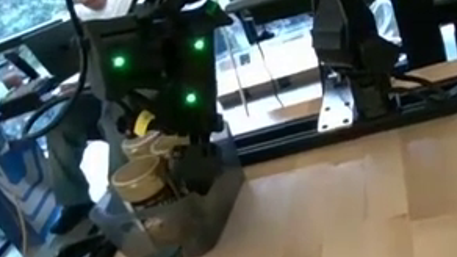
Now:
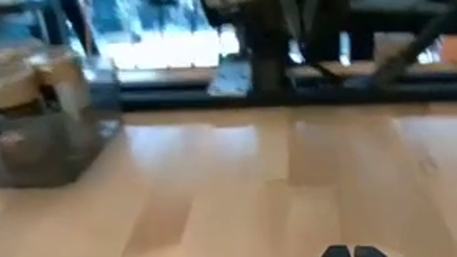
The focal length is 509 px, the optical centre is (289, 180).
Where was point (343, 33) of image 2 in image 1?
[444, 26]
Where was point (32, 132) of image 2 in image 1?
[168, 215]
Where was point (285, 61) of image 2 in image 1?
[385, 84]
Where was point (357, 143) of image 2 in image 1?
out of view
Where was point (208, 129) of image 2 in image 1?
[325, 168]
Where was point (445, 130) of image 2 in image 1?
out of view
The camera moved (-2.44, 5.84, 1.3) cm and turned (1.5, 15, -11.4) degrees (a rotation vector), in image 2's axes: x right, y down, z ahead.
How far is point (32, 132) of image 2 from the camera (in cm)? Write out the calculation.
Match in image 1: (168, 215)
Lens distortion: small
Without the rotation = (168, 215) rotated by (-1.5, -15, 11.4) degrees = (8, 191)
Disparity in y = 191 − 132 = 59 px
Pixels from centre = 191 − 180 = 11 px
Depth = (focal length × move down − pixels from centre × move ahead) / disparity = (509 × 5.84 − 11 × 1.3) / 59 = (2972.56 − 14.3) / 59 = 2958.26 / 59 = 50.1 cm
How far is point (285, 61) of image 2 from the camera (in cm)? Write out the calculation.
Match in image 1: (385, 84)
Lens distortion: small
Without the rotation = (385, 84) rotated by (-1.5, -15, 11.4) degrees = (267, 107)
Disparity in y = 107 − 61 = 46 px
Pixels from centre = 107 − 180 = -73 px
Depth = (focal length × move down − pixels from centre × move ahead) / disparity = (509 × 5.84 − (-73) × 1.3) / 46 = (2972.56 − (-94.9)) / 46 = 3067.46 / 46 = 66.7 cm
